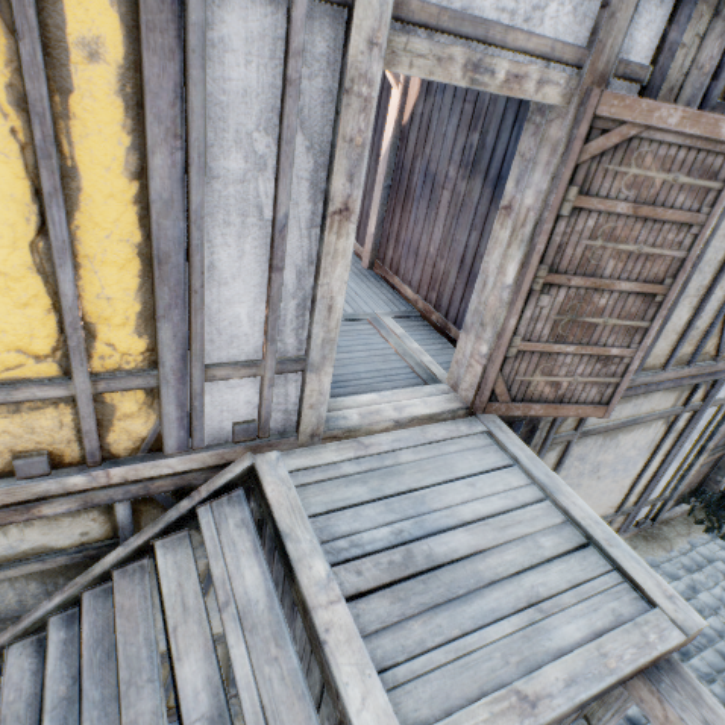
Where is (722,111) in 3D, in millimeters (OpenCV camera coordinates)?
(2401, -1674, 3185)

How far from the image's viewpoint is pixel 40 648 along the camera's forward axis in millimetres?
2769

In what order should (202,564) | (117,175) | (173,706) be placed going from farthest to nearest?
(173,706) > (202,564) > (117,175)

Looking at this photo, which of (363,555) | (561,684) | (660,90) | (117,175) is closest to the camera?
(117,175)

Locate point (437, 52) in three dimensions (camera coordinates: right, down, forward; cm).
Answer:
(34, -142, 220)

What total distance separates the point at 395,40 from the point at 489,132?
2354mm

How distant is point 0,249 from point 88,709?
7.01ft

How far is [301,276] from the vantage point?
2553 millimetres

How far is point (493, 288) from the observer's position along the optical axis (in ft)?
10.9

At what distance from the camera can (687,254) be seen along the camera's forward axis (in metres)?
3.21

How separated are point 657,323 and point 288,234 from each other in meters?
2.76

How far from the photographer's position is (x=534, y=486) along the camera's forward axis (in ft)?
10.3

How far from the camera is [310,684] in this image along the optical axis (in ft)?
8.16

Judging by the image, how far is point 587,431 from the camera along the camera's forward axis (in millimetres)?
4803

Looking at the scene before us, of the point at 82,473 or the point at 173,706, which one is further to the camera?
the point at 173,706

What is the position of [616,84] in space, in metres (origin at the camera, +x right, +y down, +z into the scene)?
(1.45, -1.59, 2.74)

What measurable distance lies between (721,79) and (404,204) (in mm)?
3033

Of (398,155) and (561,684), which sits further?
(398,155)

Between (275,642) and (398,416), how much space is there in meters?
1.65

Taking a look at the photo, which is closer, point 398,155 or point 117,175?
point 117,175

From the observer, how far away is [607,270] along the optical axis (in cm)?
317

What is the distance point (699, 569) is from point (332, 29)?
8.04m

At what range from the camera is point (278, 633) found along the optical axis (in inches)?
88.1
